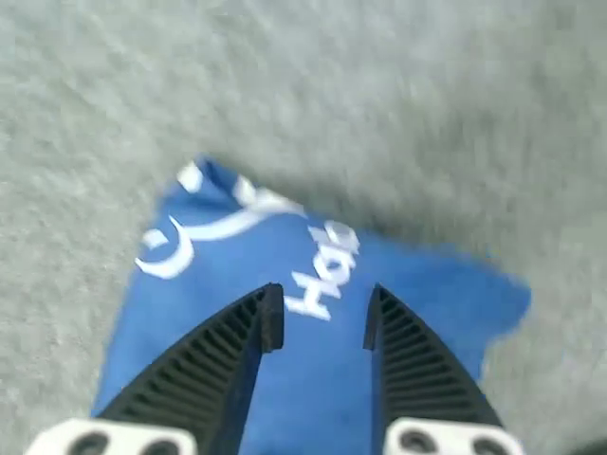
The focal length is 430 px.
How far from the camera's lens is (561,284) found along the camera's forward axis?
216 mm

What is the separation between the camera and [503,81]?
0.187 meters

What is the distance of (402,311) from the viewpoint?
121mm

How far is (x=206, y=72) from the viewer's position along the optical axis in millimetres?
180

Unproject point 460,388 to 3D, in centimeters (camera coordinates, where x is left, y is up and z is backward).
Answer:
(-3.1, -3.3, -8.9)

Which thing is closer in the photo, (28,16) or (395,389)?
(395,389)

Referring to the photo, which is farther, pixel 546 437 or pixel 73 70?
pixel 546 437

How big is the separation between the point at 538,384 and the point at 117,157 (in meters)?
0.242

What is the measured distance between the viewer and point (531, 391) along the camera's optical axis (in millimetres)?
234

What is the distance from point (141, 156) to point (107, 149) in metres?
0.014

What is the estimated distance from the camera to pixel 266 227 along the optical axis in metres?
0.184

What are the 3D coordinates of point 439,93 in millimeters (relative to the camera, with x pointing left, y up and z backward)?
(-55, 59, -187)

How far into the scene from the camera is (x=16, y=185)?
18.7 cm

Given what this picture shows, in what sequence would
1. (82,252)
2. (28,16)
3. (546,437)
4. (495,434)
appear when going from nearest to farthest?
(495,434) → (28,16) → (82,252) → (546,437)

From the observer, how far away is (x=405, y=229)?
20.4 centimetres

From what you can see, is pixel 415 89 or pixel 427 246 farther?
pixel 427 246

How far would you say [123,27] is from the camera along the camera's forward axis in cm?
17.3

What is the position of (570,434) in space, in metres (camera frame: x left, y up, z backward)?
(-0.148, -0.118, -0.245)

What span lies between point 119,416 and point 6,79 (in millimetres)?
164

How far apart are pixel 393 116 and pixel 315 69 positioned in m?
0.039

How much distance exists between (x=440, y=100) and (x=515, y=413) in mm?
176

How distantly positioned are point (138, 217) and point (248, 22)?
9.7 centimetres

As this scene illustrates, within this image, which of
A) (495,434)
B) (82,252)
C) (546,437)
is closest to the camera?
(495,434)
